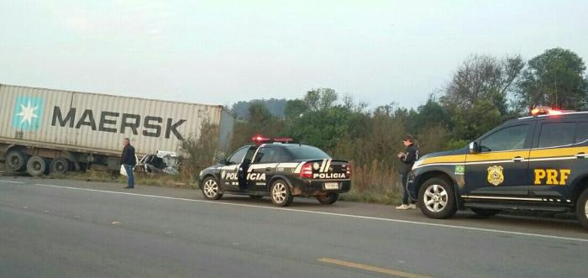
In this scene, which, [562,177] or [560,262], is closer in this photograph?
[560,262]

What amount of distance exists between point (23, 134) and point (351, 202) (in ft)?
62.1

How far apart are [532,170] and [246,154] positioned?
6945mm

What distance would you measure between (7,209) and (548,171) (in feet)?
34.1

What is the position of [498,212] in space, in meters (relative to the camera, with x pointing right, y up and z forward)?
(4.21, -1.50, 11.22)

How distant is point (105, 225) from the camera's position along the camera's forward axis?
9.35 meters

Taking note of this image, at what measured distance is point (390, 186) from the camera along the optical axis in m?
15.1

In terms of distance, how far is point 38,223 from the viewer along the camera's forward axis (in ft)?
31.0

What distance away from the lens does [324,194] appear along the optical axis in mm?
12648

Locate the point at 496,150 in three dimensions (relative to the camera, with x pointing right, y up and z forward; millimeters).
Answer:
(3591, -208, 9656)

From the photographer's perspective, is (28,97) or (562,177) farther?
(28,97)

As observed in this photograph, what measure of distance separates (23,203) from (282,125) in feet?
205

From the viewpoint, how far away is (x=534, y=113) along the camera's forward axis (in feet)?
31.1

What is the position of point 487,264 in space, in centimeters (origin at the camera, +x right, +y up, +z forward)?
(223, -144, 629)

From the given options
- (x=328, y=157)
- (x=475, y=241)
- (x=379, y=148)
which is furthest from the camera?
(x=379, y=148)

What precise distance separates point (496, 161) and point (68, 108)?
22031 mm

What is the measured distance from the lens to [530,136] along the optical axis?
9.27 meters

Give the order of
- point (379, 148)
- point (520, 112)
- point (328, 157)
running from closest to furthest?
point (328, 157)
point (379, 148)
point (520, 112)

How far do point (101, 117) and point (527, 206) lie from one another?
21.4m

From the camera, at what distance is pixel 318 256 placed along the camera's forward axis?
6754mm

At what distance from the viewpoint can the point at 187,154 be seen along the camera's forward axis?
21.4m

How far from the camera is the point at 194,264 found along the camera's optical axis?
20.7 ft

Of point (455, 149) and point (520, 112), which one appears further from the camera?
point (520, 112)
